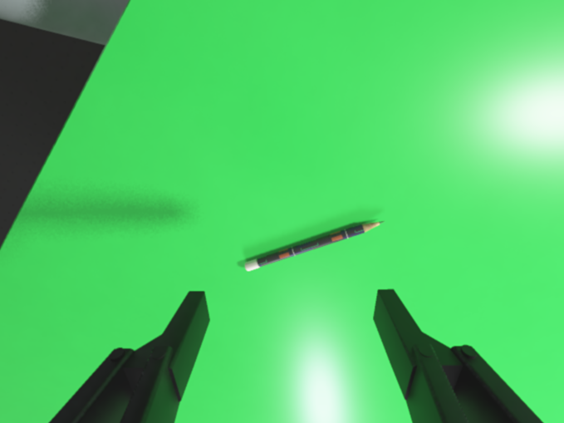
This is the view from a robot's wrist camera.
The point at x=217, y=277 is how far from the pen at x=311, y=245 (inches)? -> 4.1
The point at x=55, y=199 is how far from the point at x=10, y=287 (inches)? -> 5.2
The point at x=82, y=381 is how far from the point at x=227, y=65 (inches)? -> 16.9
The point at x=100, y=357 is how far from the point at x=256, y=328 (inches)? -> 8.0
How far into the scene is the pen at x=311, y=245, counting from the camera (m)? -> 0.232
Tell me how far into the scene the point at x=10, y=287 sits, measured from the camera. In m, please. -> 0.275
